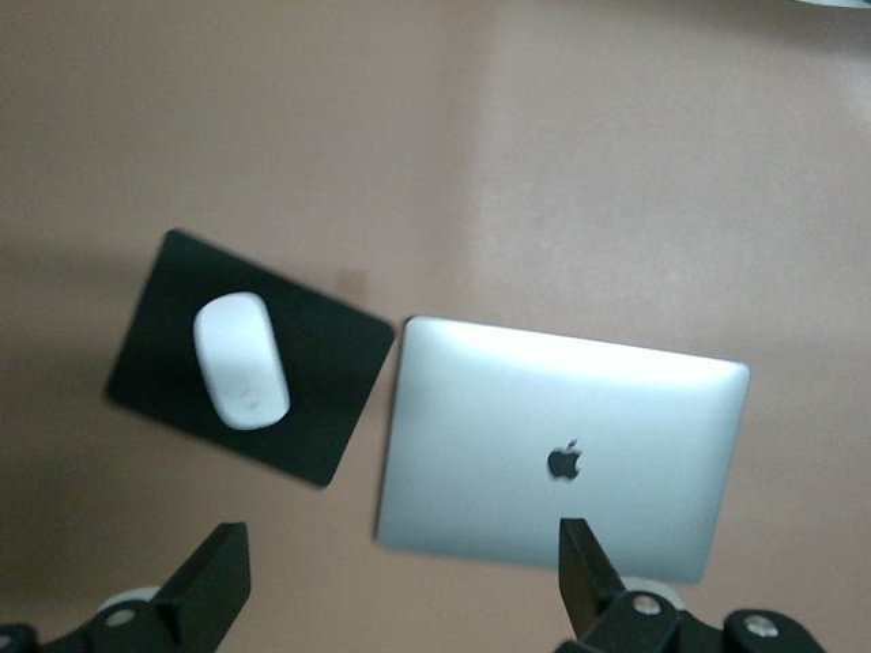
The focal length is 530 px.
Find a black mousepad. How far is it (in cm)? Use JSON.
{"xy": [327, 395], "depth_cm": 45.4}
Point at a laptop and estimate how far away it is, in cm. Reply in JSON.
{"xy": [561, 442], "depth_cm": 46.0}
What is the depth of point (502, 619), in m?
0.488
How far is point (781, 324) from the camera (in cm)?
46.0
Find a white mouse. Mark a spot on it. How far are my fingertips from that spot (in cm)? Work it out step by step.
Where the fingertips would meet: at (406, 531), depth ≈ 16.4 cm
White mouse: at (241, 359), depth ≈ 42.6 cm
Ahead = object depth - fingertip depth = 42.6 - 16.4 = 26.2 cm
Right of the fingertips ≈ -15.0 cm
Down from the fingertips ≈ -4.0 cm
Distance = sqrt(ahead^2 + right^2 + down^2) = sqrt(26.2^2 + (-15.0)^2 + (-4.0)^2) = 30.5 cm
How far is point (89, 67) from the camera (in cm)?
41.3
